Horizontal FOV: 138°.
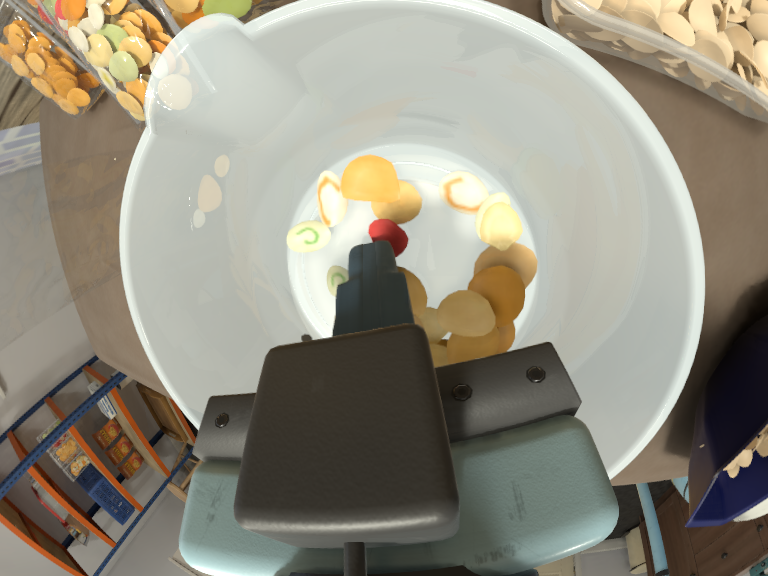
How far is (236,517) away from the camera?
33 millimetres

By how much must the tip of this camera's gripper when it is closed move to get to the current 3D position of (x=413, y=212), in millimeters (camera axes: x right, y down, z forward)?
(18, -25, -12)

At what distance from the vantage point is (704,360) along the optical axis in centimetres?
17.0

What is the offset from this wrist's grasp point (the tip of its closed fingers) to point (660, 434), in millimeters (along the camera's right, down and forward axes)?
(283, 159, 52)

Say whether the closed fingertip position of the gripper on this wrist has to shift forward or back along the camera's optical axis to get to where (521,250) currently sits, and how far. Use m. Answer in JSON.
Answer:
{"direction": "back", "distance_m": 0.019}

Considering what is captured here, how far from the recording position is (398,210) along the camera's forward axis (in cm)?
14.8

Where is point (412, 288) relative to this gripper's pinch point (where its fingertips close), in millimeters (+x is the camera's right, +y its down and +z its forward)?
(19, 11, 7)

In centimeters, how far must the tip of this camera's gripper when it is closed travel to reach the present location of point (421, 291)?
2.7

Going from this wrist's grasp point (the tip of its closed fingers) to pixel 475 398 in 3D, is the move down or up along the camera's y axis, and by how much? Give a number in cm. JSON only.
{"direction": "down", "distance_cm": 3.5}

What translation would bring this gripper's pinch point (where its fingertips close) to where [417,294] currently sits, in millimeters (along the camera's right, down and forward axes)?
(22, 14, 6)

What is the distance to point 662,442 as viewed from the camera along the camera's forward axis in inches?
8.40

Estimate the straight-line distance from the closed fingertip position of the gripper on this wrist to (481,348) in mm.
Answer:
72

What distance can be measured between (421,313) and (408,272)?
23 millimetres

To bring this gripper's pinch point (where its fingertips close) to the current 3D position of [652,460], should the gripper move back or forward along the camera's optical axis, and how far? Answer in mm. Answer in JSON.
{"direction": "forward", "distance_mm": 68}

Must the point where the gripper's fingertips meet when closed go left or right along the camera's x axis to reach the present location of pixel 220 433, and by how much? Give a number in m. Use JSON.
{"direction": "left", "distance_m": 0.037}

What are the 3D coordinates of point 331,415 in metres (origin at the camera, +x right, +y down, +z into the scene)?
(-0.008, 0.019, 0.044)

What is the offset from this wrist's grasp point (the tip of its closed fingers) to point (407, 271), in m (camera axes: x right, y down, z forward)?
(0.016, 0.002, 0.003)

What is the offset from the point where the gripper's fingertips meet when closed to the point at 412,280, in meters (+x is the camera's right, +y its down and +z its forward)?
(0.019, 0.007, 0.005)
